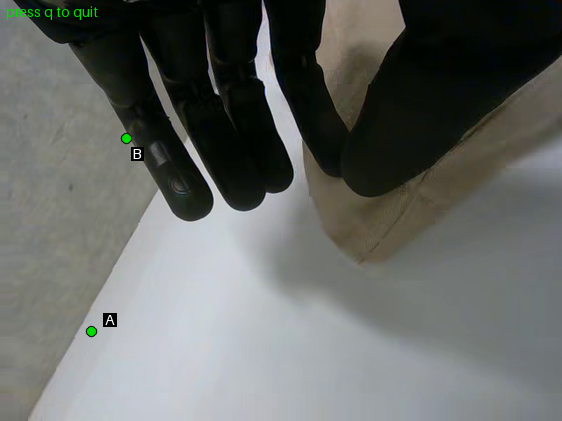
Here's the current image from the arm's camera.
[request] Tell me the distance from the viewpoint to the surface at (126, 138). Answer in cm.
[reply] 48.3 cm
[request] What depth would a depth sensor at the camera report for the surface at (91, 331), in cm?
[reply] 43.2 cm
